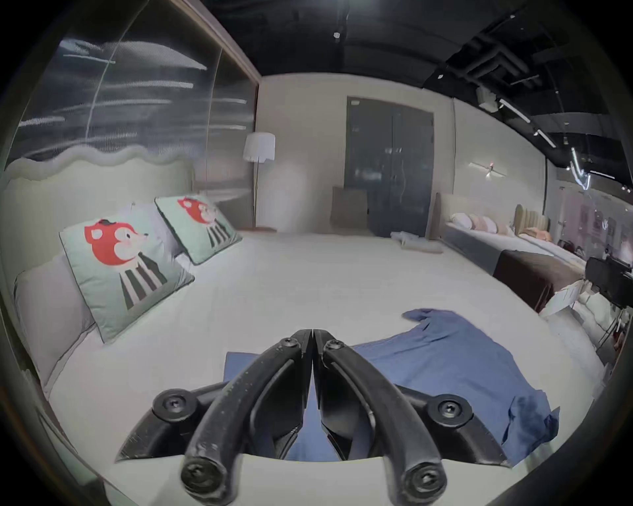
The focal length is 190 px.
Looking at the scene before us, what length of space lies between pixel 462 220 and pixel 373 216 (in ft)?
4.563

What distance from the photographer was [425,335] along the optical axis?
1.300 ft

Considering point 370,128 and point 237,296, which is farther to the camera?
point 370,128

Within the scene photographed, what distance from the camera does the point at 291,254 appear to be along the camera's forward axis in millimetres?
918

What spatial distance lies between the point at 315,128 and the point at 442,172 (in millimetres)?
2144

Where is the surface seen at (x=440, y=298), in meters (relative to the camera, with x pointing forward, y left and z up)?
(0.554, -0.431, -0.161)

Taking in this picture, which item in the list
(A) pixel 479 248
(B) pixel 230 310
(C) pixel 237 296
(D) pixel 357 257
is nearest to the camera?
(B) pixel 230 310

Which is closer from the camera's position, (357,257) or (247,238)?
(357,257)

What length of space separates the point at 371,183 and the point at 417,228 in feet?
3.598

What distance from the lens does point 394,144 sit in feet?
7.834

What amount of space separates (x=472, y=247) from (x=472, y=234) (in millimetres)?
223

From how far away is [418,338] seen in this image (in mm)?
388

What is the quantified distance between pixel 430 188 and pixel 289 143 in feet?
7.596

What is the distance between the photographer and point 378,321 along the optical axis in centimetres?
46.3

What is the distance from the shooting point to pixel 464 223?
2.155 meters

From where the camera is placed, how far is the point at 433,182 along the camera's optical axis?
2.537 meters

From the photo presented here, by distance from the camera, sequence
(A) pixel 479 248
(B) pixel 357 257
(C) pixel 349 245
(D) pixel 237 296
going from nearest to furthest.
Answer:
(D) pixel 237 296, (B) pixel 357 257, (C) pixel 349 245, (A) pixel 479 248

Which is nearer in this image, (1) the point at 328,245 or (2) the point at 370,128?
(1) the point at 328,245

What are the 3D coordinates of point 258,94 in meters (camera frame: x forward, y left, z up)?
(2.159, 0.915, 2.497)

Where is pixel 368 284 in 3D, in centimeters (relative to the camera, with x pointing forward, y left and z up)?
(65.2, -18.5, -11.4)

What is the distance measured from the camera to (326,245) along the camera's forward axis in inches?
41.48

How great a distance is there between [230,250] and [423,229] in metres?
2.957

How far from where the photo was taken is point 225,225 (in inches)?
38.81
